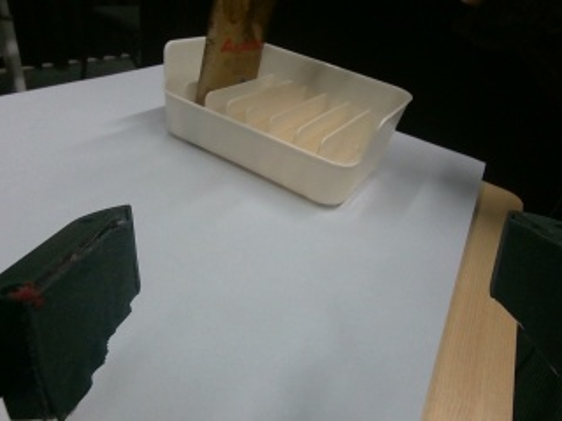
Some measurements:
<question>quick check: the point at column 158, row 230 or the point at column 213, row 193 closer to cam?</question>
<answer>point at column 158, row 230</answer>
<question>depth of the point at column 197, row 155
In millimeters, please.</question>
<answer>395</answer>
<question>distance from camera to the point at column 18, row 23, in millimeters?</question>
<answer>1977</answer>
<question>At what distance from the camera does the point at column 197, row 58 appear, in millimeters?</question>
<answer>425</answer>
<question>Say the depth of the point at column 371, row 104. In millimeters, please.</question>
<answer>418</answer>
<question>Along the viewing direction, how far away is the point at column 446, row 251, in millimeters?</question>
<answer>339</answer>
